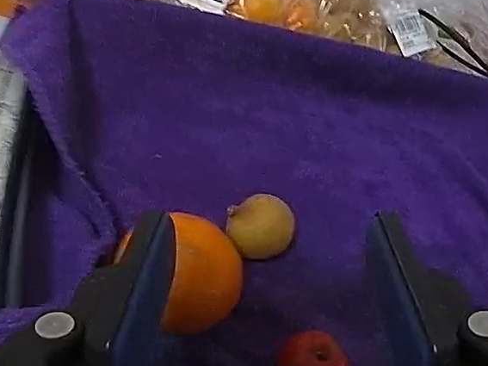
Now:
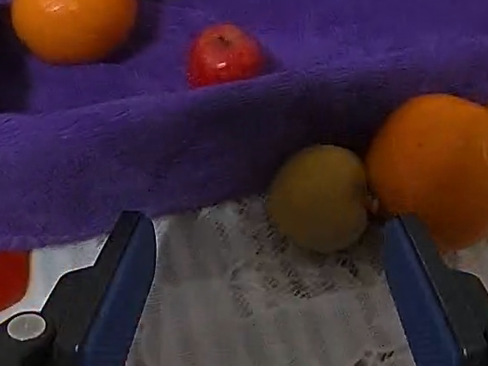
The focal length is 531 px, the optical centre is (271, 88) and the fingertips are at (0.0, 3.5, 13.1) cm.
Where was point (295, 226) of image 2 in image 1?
out of view
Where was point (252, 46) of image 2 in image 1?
[340, 356]
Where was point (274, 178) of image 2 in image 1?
out of view
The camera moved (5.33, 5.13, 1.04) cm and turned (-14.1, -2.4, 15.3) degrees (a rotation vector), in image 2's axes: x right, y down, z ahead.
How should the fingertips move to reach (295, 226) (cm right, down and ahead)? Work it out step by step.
In image 1: out of view, so can't triangulate
Depth ≈ 13.0 cm
Right of the camera = (x - centre x) * depth / focal length = (295 - 271) * 13.0 / 531 = 0.6 cm
Down from the camera = (y - centre y) * depth / focal length = (226 - 88) * 13.0 / 531 = 3.4 cm
From the fingertips = (right, down, depth) - fingertips = (0.6, 3.4, 13.0) - (0.0, 3.5, 13.1) = (0.6, -0.1, -0.1) cm
Is that point where the fingertips would close? yes
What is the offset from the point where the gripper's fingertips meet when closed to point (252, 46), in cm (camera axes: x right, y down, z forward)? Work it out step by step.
In image 1: (340, 356)
Lens distortion: too large to triangulate
Depth ≈ 16.0 cm
Right of the camera = (x - centre x) * depth / focal length = (252 - 271) * 16.0 / 531 = -0.6 cm
Down from the camera = (y - centre y) * depth / focal length = (46 - 88) * 16.0 / 531 = -1.3 cm
From the fingertips = (right, down, depth) - fingertips = (-0.6, -1.3, 16.0) - (0.0, 3.5, 13.1) = (-0.6, -4.8, 2.9) cm
Is that point where the fingertips would close? no
